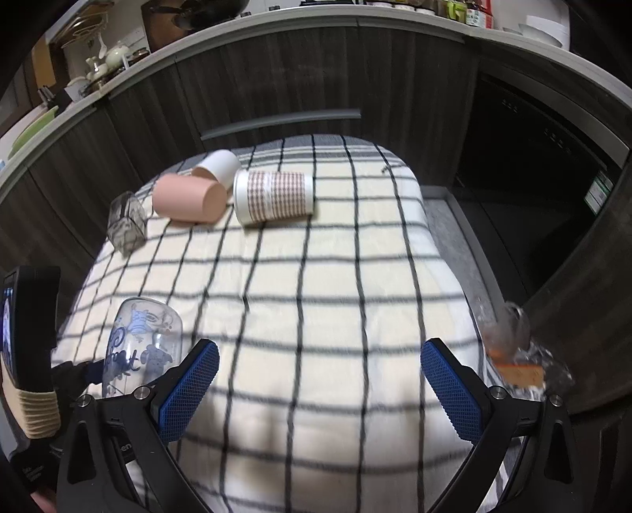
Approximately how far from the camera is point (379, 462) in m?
0.14

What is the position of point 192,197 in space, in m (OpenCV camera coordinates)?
(-0.172, -0.100, 0.287)

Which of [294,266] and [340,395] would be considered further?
[294,266]

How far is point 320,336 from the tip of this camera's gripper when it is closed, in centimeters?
9.3

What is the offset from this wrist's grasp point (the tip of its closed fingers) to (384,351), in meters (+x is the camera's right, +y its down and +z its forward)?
(0.056, 0.035, 0.074)

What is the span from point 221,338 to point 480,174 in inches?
35.26

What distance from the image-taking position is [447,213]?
0.96m

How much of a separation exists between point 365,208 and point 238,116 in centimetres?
69.2

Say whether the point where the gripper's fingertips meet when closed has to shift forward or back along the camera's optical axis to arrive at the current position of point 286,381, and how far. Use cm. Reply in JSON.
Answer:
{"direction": "forward", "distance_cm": 6.7}

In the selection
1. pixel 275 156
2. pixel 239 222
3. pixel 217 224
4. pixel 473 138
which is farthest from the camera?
pixel 473 138

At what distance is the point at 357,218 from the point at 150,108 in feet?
3.01

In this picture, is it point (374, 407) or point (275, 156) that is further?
point (275, 156)

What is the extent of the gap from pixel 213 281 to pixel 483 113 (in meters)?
0.89

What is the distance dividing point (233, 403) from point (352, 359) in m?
0.12

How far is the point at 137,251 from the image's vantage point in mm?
313

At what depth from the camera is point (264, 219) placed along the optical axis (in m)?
0.32

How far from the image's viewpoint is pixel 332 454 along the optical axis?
0.15 meters

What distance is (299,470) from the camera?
0.15m

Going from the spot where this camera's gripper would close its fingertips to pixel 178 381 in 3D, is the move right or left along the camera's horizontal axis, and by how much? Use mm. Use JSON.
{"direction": "left", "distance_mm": 53}

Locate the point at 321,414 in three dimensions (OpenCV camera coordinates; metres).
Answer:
(0.001, 0.119, 0.177)

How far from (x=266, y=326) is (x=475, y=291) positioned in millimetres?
801

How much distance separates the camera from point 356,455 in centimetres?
15.2

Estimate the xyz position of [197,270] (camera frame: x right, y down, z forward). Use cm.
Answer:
(-15.5, -0.2, 28.0)

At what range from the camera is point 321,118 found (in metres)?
0.72

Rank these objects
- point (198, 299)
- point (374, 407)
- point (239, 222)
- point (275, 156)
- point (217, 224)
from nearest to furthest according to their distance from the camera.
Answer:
point (374, 407), point (198, 299), point (239, 222), point (217, 224), point (275, 156)

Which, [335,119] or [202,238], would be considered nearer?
[202,238]

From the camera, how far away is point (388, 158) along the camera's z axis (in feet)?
1.27
